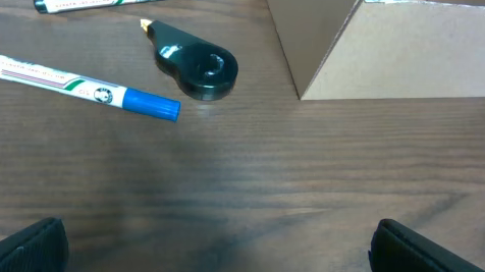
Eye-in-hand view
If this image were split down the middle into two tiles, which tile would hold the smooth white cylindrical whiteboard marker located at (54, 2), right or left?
left
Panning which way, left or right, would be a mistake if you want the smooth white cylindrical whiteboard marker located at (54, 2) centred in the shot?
right
